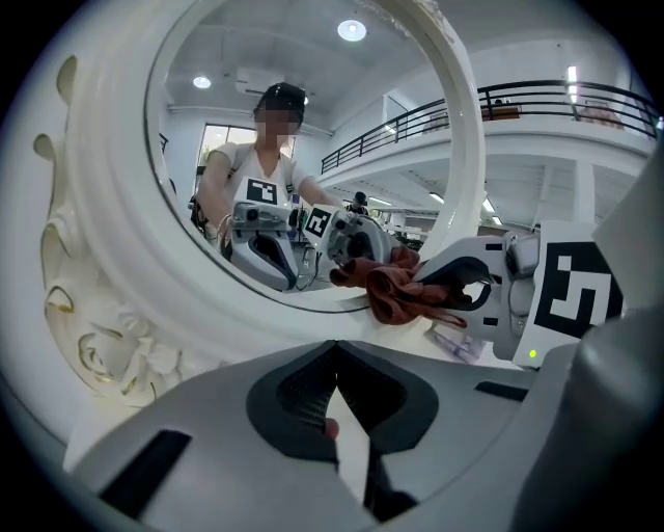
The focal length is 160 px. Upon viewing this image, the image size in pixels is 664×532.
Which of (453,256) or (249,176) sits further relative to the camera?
(249,176)

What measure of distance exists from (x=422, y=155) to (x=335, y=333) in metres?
3.201

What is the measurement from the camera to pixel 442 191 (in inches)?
131.17

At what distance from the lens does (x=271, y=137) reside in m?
0.478

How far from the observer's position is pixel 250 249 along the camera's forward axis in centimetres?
19.1

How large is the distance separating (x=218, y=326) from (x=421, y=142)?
10.815 feet

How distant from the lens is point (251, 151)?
484mm

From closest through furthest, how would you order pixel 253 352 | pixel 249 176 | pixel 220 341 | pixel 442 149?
1. pixel 220 341
2. pixel 253 352
3. pixel 249 176
4. pixel 442 149

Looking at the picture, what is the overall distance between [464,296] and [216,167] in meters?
0.674

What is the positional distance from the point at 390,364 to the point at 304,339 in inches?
3.31

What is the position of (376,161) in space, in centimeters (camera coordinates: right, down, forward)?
(99.1, -239.2, 321.8)

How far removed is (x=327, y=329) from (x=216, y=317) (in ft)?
0.329

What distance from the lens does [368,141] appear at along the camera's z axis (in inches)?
145.59

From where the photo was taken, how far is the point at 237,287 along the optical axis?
105 mm

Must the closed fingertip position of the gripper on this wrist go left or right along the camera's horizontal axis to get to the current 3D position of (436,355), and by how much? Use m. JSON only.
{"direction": "right", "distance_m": 0.185}

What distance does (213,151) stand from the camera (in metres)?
0.383

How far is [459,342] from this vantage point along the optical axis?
0.731ft

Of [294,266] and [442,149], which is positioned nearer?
[294,266]

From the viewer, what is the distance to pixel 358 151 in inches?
160.51

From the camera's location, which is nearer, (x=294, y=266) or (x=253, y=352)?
(x=253, y=352)

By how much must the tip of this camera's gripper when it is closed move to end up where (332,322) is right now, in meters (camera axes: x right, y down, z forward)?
(-0.009, 0.009, 0.048)

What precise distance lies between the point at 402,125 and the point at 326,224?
13.999 ft

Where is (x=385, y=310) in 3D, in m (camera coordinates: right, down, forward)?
(0.052, 0.046, 0.148)

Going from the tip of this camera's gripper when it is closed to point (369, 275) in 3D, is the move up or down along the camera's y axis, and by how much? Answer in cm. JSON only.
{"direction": "up", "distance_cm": 4.0}

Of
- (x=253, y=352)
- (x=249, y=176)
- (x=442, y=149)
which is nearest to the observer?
(x=253, y=352)

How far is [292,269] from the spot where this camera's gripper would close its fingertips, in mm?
122

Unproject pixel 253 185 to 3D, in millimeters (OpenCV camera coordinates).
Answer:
(-130, -127, 223)
